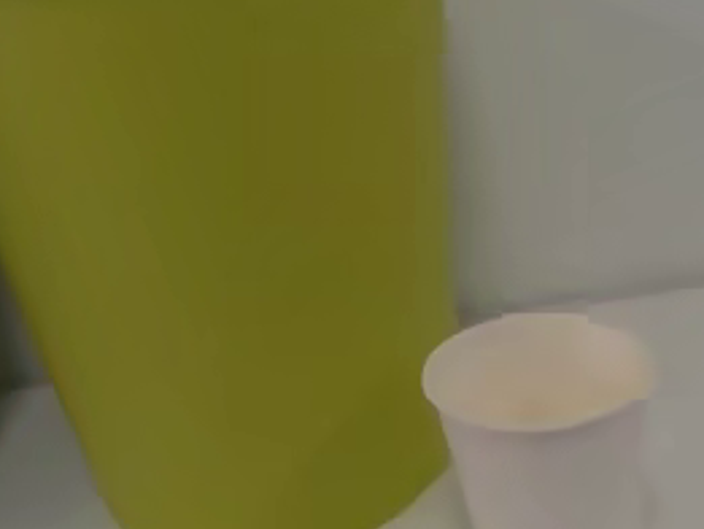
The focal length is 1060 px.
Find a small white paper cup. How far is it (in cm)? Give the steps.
Location: (546, 438)
Edge pixels: (457, 468), (640, 468)
Size in pixels = 640 - 457 = 183 px
Real size ≈ 5.6 cm
Depth = focal length * real size / size in pixels = 1060 * 5.6 / 183 = 32.4 cm
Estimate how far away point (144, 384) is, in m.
0.37
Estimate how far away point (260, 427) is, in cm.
37.1
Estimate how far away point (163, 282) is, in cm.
34.6
